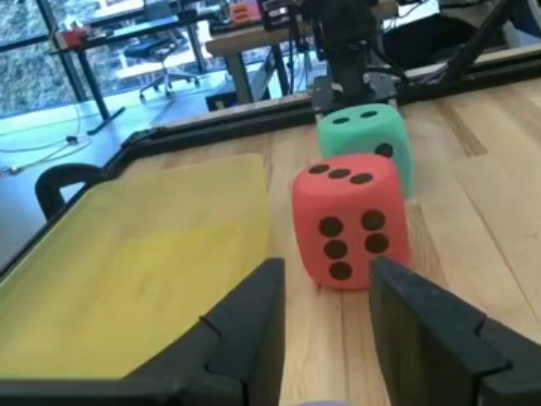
If I'm looking through this camera, how far away is point 183,357?
a: 6.4 centimeters
b: 11.3 centimeters
-> a
Find the depth of point 340,205.
a: 10.5 centimeters
b: 5.9 centimeters
c: 18.6 centimeters
d: 33.1 centimeters
-> d
So how far away from us is point 2,20 in this picture?
a: 447.2 centimeters
b: 3585.4 centimeters
c: 895.0 centimeters
d: 1791.4 centimeters
-> a
Looking at this photo, is point 237,164 farther from the camera than point 227,300?
a: No
b: Yes
-> b
Give the range difference of point 271,195 relative to point 270,348.
a: 30.8 centimeters
b: 46.4 centimeters
-> b
What's the length of the vector from point 271,195 to point 340,205?
a: 21.6 centimeters
b: 33.0 centimeters
-> a
